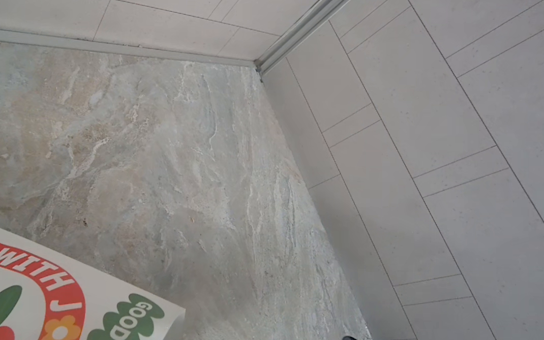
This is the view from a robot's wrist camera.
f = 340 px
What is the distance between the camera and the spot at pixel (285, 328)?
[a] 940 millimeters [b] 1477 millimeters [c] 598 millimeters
c
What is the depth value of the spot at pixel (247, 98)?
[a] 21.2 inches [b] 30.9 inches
b
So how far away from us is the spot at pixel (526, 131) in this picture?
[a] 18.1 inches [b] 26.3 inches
b
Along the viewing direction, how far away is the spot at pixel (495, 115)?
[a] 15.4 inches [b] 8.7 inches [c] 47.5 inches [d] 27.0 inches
d
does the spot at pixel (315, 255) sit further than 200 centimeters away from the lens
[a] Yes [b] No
b
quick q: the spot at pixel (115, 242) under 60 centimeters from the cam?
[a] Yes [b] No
a
